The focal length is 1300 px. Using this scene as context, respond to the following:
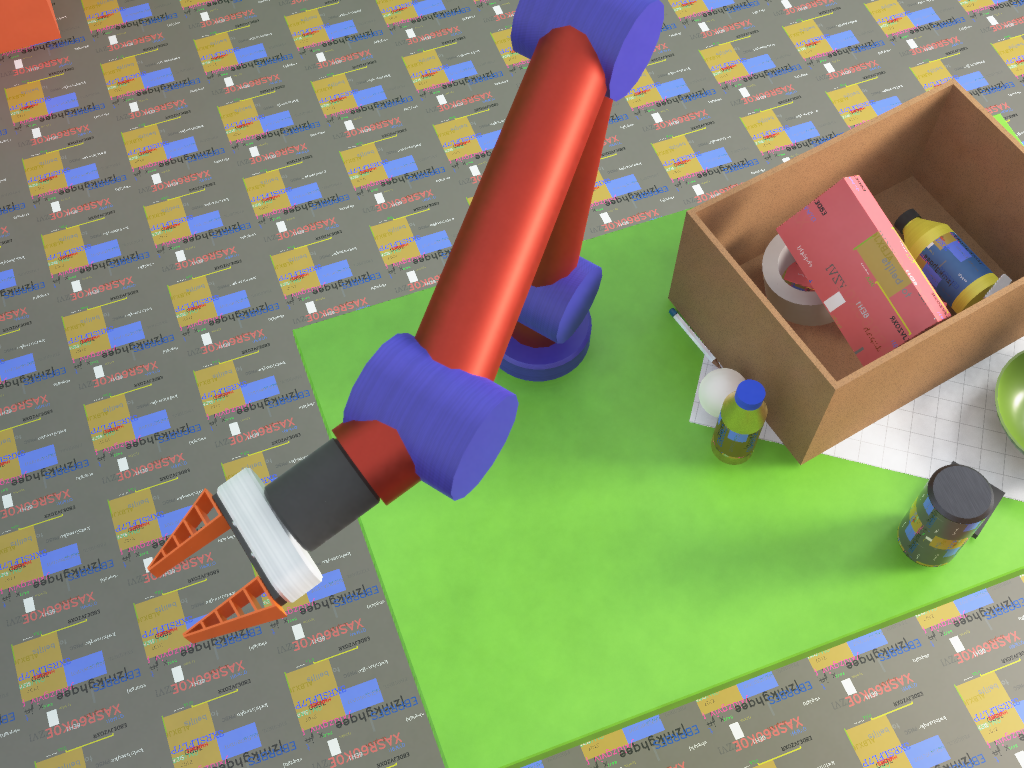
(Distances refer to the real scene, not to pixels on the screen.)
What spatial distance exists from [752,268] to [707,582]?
41.2 centimetres

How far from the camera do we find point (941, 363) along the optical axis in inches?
56.62

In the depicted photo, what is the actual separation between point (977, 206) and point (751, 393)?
442 mm

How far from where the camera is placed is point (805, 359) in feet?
4.361

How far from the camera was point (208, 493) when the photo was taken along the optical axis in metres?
1.036

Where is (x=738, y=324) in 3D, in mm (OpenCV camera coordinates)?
(248, -65, 1427)

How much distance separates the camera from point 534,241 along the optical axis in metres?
1.067

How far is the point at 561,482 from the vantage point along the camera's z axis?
1.437 m

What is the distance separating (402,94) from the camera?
268.0 cm

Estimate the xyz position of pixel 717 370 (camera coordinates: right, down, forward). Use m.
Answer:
(0.230, -0.015, 1.454)

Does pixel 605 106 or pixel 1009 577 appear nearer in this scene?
pixel 605 106

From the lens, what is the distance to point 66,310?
2.405 m

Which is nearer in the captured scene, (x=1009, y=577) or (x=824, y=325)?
(x=1009, y=577)

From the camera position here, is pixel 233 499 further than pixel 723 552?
No

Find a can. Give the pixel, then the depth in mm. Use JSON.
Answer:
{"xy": [945, 515], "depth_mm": 1292}

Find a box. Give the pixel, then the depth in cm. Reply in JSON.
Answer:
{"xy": [862, 270], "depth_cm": 138.2}

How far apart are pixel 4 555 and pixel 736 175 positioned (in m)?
1.527

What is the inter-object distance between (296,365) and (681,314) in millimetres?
1001

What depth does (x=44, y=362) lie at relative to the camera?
7.707 ft
